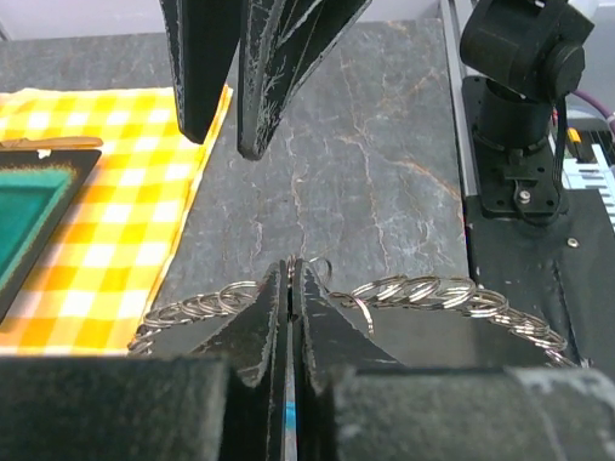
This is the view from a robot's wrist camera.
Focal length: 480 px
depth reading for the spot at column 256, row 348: 84 mm.
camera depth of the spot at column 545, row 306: 354 mm.
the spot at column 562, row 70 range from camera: 343 mm.
